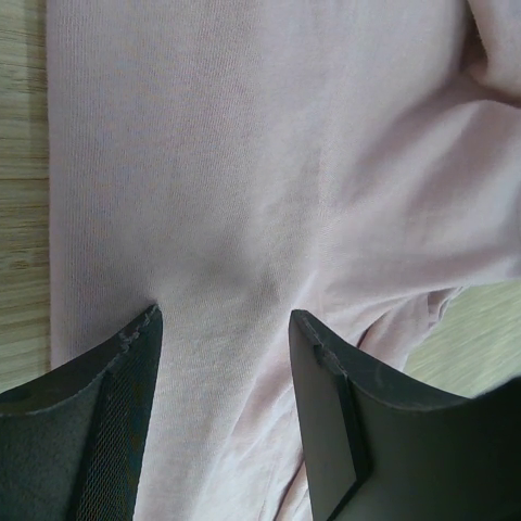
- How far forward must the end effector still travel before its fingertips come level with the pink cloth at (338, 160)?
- The pink cloth is 5.4 cm ahead.
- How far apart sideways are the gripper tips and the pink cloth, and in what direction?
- Roughly 4.3 cm to the right.
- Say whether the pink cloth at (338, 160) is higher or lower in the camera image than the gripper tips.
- In the camera image, the pink cloth at (338, 160) appears higher than the gripper tips.
